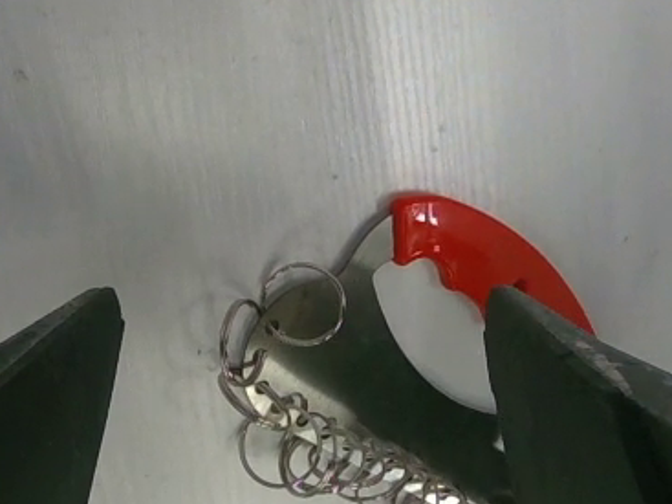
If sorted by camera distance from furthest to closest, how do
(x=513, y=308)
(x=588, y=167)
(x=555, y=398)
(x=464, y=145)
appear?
(x=588, y=167)
(x=464, y=145)
(x=513, y=308)
(x=555, y=398)

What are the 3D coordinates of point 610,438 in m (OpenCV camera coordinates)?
(0.033, 0.022, 0.088)

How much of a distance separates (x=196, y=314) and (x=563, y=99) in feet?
0.445

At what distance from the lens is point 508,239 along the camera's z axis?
228 millimetres

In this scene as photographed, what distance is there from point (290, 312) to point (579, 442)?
106 mm

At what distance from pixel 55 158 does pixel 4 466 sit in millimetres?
80

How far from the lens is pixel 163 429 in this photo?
184 mm

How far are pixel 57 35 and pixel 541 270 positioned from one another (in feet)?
0.545

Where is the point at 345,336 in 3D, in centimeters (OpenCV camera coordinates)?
(0.2, 2.4, 20.7)

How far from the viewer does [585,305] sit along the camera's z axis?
10.33 inches

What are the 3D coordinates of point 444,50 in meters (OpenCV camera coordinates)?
(0.030, -0.057, 0.200)

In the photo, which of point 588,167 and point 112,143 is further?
point 588,167

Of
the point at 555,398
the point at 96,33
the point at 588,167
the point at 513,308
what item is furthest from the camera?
the point at 588,167

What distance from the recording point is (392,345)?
21.7cm

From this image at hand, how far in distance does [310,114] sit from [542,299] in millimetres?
110

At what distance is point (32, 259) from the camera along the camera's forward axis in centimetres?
15.5

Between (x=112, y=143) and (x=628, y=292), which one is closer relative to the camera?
(x=112, y=143)

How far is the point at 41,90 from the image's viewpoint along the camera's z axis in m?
0.147

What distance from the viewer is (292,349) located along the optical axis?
19.8 cm

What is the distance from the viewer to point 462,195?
218 mm

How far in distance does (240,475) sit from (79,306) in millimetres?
92

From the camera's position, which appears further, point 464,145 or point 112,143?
point 464,145

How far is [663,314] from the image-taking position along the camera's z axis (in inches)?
11.46
